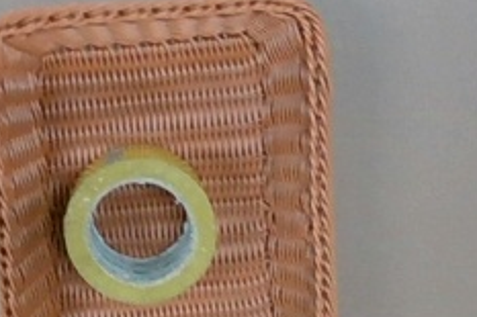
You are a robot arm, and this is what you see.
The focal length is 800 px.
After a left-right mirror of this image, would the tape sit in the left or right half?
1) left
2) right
2)
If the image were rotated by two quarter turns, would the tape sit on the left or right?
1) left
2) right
2)
